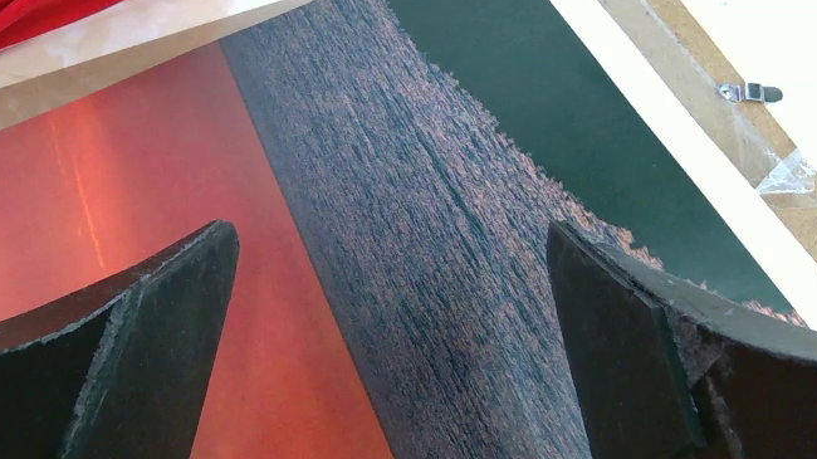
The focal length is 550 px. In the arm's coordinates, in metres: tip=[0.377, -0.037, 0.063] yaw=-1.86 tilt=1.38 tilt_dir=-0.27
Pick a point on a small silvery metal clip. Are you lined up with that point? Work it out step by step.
Small silvery metal clip: at (752, 92)
Going straight down, the gripper lands at: (398, 281)
Error right in the image: about 0.139 m
Error up in the image: about 0.074 m
Image right, in the arm's axes = (cos(yaw), sin(yaw)) = (cos(-1.86), sin(-1.86)) = (-0.285, -0.958)
Image up, in the arm's axes = (-sin(yaw), cos(yaw)) = (0.958, -0.285)
Move = error right * image right + error up * image up = 0.139 * (-0.285, -0.958) + 0.074 * (0.958, -0.285) = (0.031, -0.154) m
Target = tip + move = (0.377, -0.037) + (0.031, -0.154) = (0.408, -0.191) m
Distance to move = sqrt(0.031^2 + (-0.154)^2) = 0.157 m
Lined up (within 0.02 m)? 0.157 >= 0.02, so no
